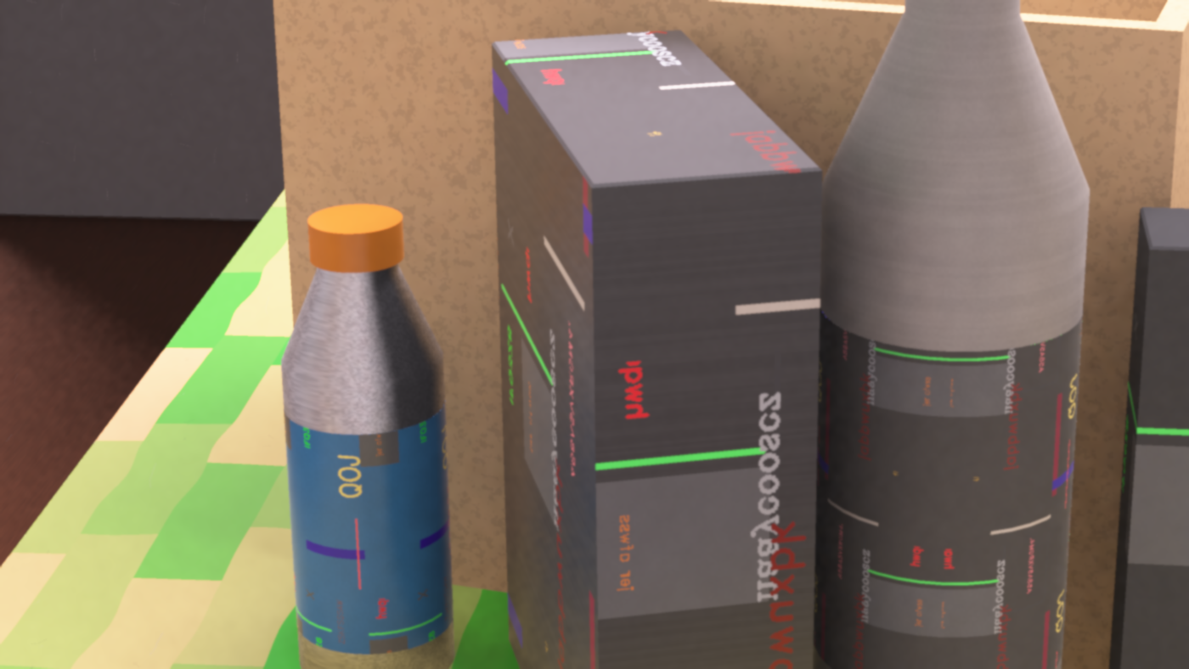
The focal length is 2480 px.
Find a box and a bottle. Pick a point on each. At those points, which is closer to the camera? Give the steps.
Box: pixel (654, 360), depth ≈ 65.6 cm
Bottle: pixel (367, 456), depth ≈ 78.8 cm
Comparison: 65.6 < 78.8
Answer: box
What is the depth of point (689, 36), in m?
0.79
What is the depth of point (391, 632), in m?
0.81
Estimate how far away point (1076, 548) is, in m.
0.81
